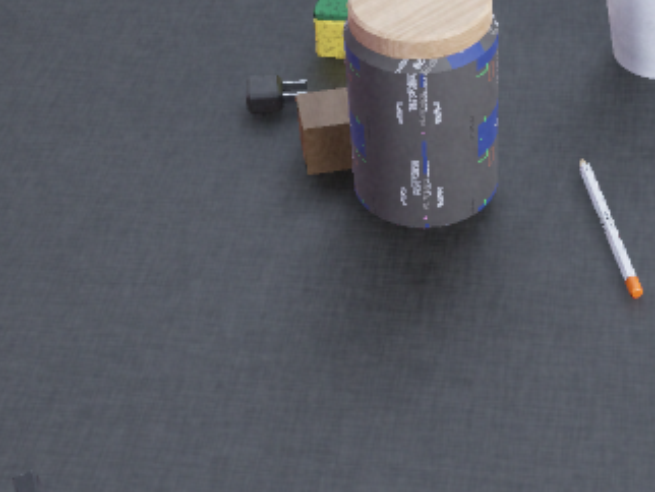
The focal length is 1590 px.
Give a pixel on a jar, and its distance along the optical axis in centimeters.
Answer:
(422,92), 84.1 centimeters

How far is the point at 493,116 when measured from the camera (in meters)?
0.883

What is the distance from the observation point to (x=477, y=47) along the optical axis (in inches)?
33.13

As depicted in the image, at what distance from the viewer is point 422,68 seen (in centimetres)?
83.3

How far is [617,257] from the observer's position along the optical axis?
34.54 inches

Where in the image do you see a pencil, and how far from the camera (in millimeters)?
[611,230], 891 millimeters

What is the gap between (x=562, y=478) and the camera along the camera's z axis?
77.1 cm

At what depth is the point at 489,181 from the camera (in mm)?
908
